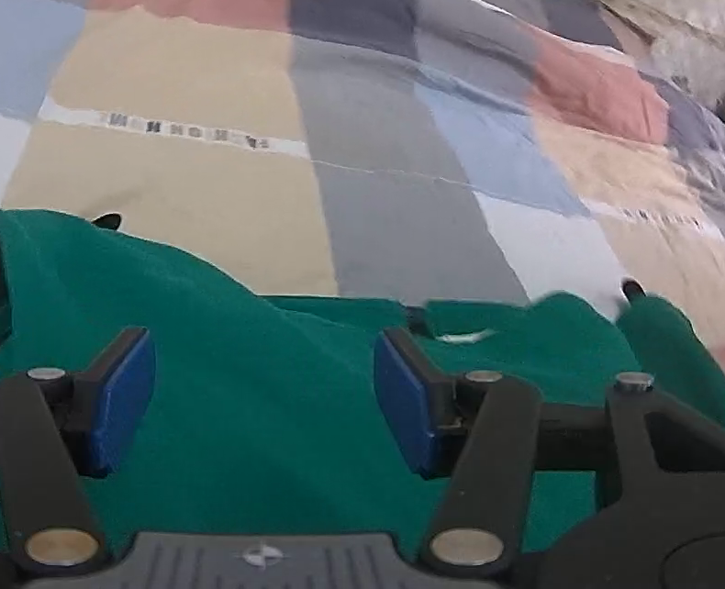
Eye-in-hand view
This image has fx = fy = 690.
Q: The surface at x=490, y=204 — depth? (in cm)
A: 65.7
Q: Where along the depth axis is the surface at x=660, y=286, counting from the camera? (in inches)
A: 26.0
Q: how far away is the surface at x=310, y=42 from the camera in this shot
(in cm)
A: 77.7
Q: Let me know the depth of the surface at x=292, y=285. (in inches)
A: 18.2
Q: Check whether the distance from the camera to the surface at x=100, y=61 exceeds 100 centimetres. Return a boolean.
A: false
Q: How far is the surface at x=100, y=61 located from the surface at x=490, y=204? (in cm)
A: 40.7
